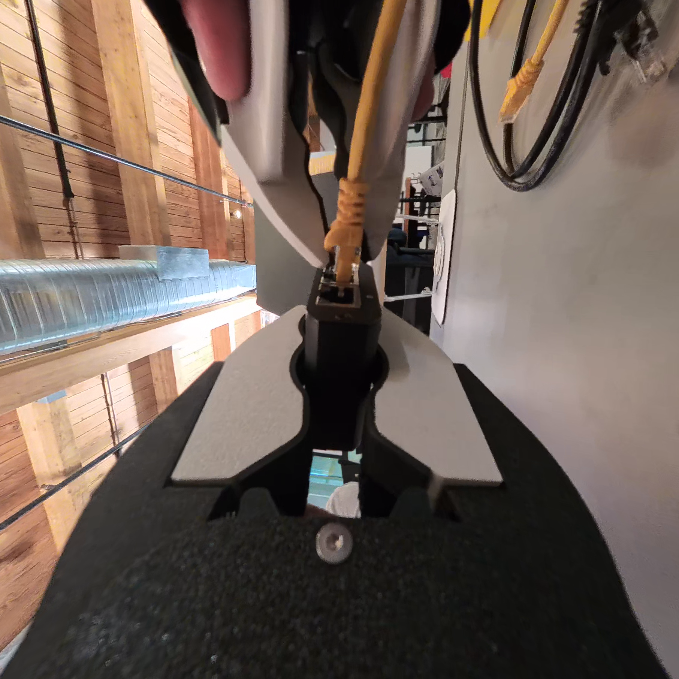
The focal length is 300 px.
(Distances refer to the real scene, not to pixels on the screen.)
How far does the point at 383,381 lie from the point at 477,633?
0.175 feet

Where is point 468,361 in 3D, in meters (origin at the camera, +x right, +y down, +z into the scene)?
(0.153, 0.025, 0.356)

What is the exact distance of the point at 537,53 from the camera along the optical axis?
15.9 centimetres

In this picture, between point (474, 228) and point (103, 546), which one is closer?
point (103, 546)

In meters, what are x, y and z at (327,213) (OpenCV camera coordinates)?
(-0.021, -0.229, 0.538)

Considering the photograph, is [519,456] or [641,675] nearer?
[641,675]

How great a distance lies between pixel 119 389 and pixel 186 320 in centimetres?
96.2

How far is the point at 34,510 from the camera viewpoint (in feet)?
8.057

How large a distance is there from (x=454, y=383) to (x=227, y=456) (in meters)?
0.062

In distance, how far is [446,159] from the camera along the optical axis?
1.954 feet

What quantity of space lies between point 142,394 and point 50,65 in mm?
2975

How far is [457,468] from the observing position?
65 mm

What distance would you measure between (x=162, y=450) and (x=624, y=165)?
0.196m

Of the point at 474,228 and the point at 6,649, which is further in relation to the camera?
the point at 6,649

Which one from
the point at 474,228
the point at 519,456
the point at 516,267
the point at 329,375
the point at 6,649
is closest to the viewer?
the point at 519,456

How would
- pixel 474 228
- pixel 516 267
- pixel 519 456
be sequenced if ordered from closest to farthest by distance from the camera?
pixel 519 456 → pixel 516 267 → pixel 474 228

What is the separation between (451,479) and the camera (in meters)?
0.063

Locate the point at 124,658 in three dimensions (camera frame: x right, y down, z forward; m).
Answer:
(-0.027, 0.040, 0.039)

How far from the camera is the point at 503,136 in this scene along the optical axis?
0.251m

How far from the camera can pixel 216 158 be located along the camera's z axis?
396.8 centimetres

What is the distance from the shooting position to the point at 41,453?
2.359m

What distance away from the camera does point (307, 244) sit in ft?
0.323

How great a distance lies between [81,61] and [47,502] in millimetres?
3699
